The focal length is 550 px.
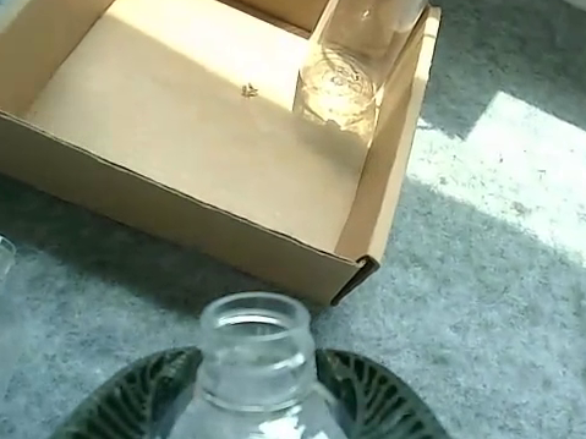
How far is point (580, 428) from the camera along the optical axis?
217 mm

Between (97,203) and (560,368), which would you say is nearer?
(97,203)

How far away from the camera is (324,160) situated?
253mm

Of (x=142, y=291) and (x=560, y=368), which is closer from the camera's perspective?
(x=142, y=291)

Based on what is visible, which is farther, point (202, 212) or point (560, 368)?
point (560, 368)

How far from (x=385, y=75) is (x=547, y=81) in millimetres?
123

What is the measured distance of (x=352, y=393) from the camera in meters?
0.101

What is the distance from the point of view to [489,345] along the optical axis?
0.741 feet

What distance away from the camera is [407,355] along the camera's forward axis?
0.214 metres

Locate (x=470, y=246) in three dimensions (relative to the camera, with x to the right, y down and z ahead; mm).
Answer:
(80, 12, 250)

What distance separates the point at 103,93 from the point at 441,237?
16.1 centimetres

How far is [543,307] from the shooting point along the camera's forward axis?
243mm

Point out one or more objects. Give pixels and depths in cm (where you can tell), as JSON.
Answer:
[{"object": "clear bottle", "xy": [253, 345]}, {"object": "box", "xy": [147, 212], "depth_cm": 19.6}]

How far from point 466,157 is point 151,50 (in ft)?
0.529

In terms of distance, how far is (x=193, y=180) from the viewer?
230 millimetres

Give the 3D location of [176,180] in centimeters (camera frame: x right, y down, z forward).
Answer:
(-4.8, -1.6, 22.7)

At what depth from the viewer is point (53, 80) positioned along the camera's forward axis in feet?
0.775

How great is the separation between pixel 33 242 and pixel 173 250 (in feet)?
0.163
